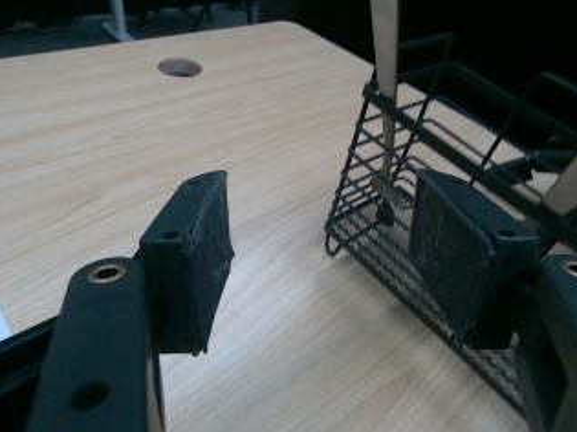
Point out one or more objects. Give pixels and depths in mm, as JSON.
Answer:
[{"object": "basket", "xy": [365, 237], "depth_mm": 293}]

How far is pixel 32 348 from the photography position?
2.65 inches

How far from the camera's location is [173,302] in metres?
0.078

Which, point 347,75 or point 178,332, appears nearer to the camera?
point 178,332

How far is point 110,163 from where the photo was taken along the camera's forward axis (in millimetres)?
324

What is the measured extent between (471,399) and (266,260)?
0.152 m

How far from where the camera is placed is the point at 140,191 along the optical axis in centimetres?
30.7

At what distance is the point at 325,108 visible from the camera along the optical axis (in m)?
0.446

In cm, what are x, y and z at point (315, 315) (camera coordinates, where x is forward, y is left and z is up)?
(25.1, -1.7, -6.3)

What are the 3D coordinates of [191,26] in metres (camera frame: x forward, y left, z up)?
(2.247, 0.546, 1.068)

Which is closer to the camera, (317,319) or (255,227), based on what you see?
(317,319)

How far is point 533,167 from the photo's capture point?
0.352 metres

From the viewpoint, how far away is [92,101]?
38.6 cm

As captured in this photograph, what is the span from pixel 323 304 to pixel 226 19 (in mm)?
2435

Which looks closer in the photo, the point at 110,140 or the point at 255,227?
the point at 255,227

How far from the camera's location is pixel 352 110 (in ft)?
1.482

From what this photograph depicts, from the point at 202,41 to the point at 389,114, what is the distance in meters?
0.417
